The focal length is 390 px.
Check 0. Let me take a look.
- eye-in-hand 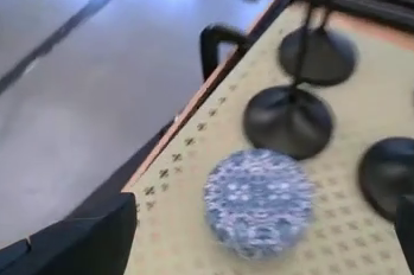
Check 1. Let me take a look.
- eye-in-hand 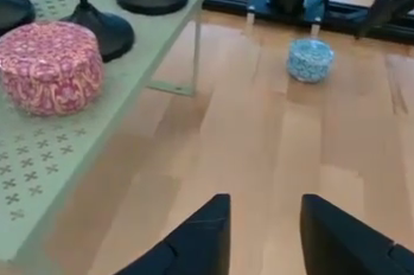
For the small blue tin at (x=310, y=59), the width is 0.056 m.
